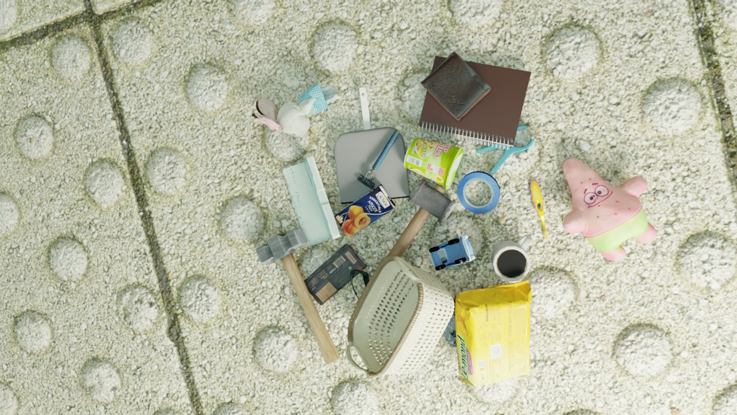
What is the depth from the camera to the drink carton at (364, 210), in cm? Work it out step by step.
Edges: (341, 227), (389, 196)
Actual span across the line of sight ≈ 13.0 cm
Apparent span = √((389 - 341)² + (227 - 196)²) = 57 px
Focal length ≈ 530 px
Distance = focal length · actual span / apparent span = 530 · 13.0 / 57 = 120.9 cm
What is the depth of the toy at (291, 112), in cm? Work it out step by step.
Edges: (256, 120), (341, 95)
Actual span across the line of sight ≈ 20.3 cm
Apparent span = √((341 - 256)² + (120 - 95)²) = 89 px
Distance = focal length · actual span / apparent span = 530 · 20.3 / 89 = 120.9 cm
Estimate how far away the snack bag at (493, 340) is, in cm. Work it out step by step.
Edges: (493, 286), (493, 383)
Actual span across the line of sight ≈ 20.6 cm
Apparent span = 383 - 286 = 97 px
Distance = focal length · actual span / apparent span = 530 · 20.6 / 97 = 112.6 cm
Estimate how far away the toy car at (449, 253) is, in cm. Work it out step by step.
Edges: (431, 260), (472, 246)
Actual span across the line of sight ≈ 9.3 cm
Apparent span = √((472 - 431)² + (260 - 246)²) = 43 px
Distance = focal length · actual span / apparent span = 530 · 9.3 / 43 = 114.6 cm
